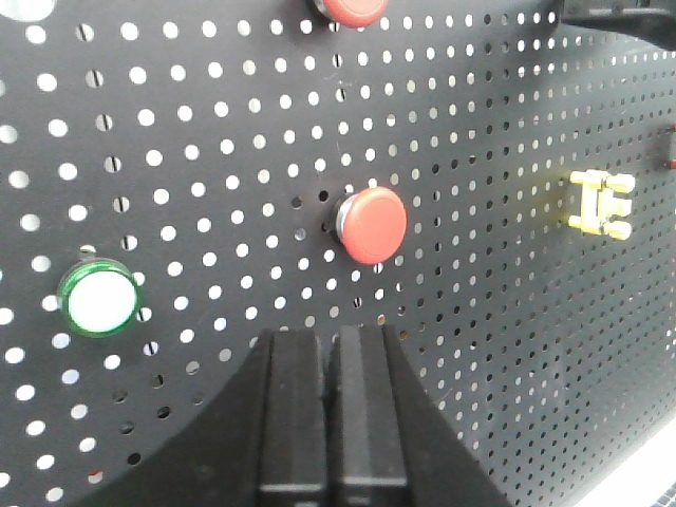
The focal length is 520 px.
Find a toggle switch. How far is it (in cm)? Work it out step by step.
Pixel: (99, 293)
Opposite edges: (81, 262), (117, 332)
Span in pixels = √((117 - 81)² + (332 - 262)²) = 79 px
Actual span ≈ 3.2 cm
Distance from the camera = focal length × actual span / span in pixels = 520 × 3.2 / 79 = 21.1 cm
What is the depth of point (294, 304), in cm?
27.3
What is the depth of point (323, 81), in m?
0.260
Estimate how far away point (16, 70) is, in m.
0.188
